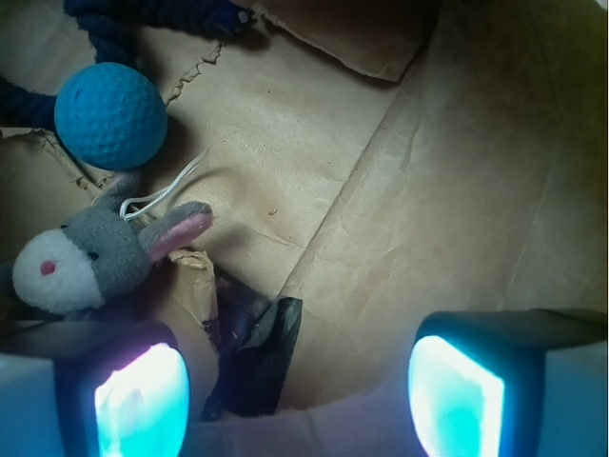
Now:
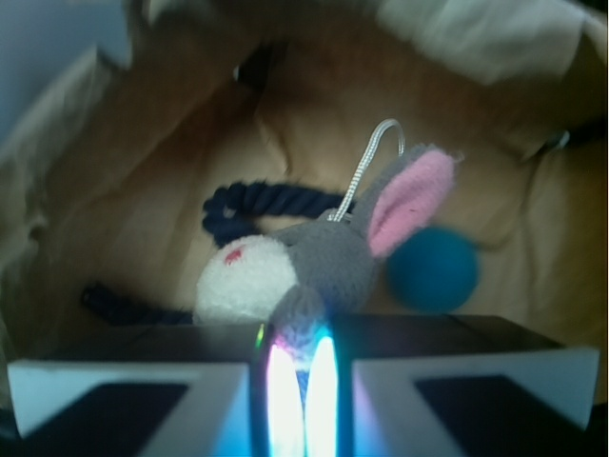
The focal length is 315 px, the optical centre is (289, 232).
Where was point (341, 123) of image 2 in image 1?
out of view
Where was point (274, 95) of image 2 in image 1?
out of view
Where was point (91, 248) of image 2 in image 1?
out of view
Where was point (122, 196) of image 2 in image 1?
out of view
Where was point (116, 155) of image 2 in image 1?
out of view
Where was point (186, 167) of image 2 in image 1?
out of view
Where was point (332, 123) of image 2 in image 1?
out of view
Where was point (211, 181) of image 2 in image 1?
out of view
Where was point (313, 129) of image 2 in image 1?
out of view
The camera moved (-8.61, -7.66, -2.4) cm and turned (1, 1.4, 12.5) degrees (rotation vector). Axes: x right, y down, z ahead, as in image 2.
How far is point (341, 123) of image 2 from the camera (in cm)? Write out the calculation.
Same point in image 1: out of view, so can't triangulate
Depth by eye ≈ 17.4 cm
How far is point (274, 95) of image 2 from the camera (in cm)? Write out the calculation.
Same point in image 1: out of view, so can't triangulate
Depth by eye ≈ 17.5 cm
